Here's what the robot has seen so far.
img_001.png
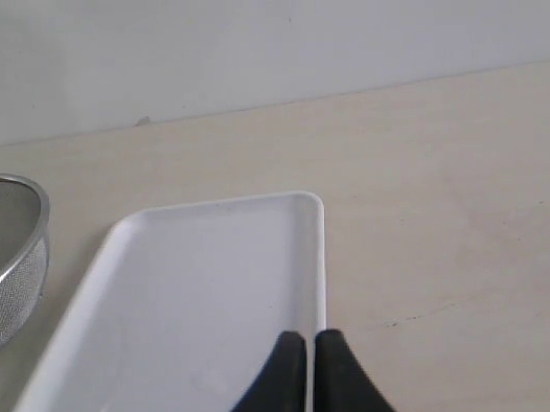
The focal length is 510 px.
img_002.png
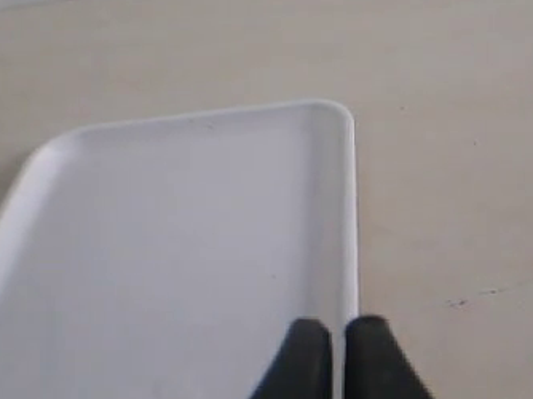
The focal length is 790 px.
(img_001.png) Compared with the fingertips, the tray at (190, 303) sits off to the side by nine centimetres to the left.
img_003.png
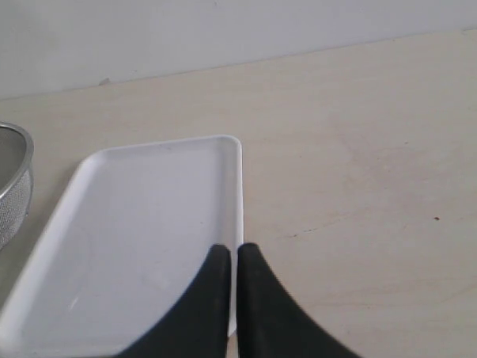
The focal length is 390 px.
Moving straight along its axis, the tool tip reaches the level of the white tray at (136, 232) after twenty-four centimetres.
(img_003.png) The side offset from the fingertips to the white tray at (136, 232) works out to ten centimetres to the left.
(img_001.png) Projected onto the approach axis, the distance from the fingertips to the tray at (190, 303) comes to twenty-six centimetres.
